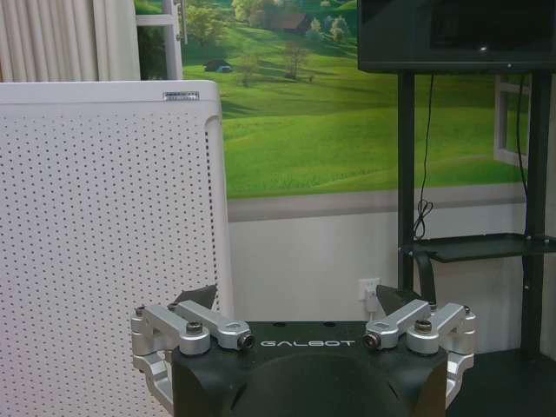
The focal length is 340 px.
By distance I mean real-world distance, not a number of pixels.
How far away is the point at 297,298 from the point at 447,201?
69.9 cm

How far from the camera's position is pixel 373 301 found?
4.284ft

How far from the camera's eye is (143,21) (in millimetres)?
1137

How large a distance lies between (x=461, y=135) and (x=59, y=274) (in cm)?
137.4

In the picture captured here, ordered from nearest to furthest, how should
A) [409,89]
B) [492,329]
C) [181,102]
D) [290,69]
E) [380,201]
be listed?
[181,102]
[409,89]
[290,69]
[380,201]
[492,329]

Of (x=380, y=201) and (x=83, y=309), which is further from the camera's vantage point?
(x=380, y=201)

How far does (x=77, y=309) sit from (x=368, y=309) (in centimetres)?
99.8

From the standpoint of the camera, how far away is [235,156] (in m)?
1.226

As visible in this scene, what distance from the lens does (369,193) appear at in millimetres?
1297

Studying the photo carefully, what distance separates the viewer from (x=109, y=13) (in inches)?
38.76

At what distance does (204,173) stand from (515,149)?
4.171 ft

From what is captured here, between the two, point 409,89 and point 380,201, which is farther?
point 380,201

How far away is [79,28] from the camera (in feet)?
3.213

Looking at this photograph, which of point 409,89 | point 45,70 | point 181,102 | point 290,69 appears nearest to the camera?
point 181,102

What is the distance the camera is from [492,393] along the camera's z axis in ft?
3.790

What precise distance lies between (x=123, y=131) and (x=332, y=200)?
0.800m

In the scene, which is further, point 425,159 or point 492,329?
point 492,329

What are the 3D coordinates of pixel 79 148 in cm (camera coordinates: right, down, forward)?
(-39.6, -12.9, 66.9)

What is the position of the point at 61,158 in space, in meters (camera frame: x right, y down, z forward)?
(-0.431, -0.109, 0.668)

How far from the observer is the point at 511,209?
1.375 meters

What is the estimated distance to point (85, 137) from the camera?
66.8 cm

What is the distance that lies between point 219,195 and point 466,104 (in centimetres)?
108.4

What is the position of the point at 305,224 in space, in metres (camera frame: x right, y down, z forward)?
(0.095, 0.041, 1.285)
